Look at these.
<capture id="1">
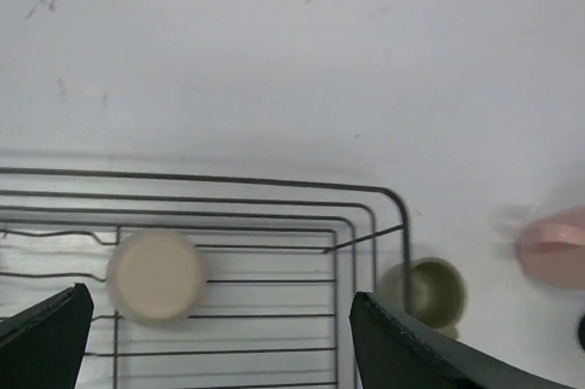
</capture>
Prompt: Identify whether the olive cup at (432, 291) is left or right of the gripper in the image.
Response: right

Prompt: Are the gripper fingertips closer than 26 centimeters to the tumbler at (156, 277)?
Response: yes

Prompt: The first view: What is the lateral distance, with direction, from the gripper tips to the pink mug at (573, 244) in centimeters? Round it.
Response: 29 to the right

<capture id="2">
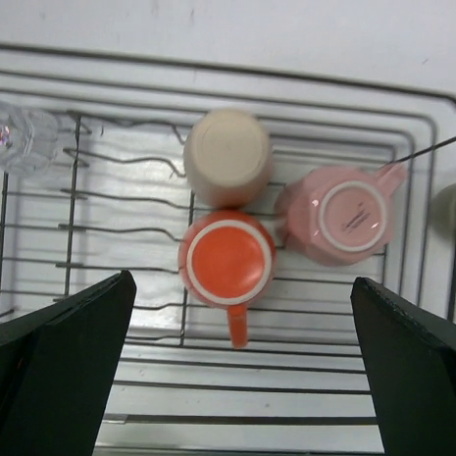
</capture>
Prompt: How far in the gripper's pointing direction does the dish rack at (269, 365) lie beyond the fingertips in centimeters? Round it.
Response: 7

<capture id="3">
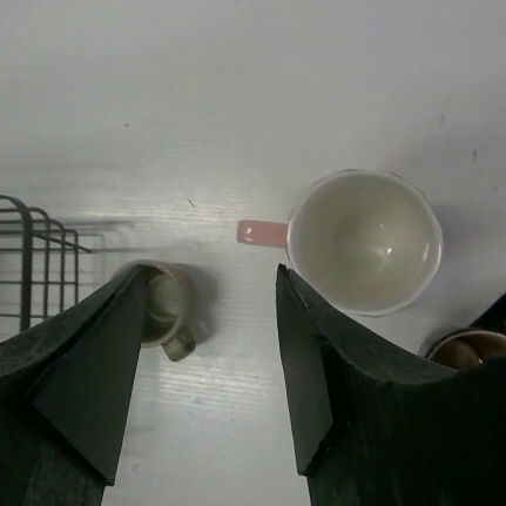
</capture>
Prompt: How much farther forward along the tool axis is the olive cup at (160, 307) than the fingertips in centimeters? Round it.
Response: 11

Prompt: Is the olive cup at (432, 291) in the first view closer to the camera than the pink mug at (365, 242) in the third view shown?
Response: no

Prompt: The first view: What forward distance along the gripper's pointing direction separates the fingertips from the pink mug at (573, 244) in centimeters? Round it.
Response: 18

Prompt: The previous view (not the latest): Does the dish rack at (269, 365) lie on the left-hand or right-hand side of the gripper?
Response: right

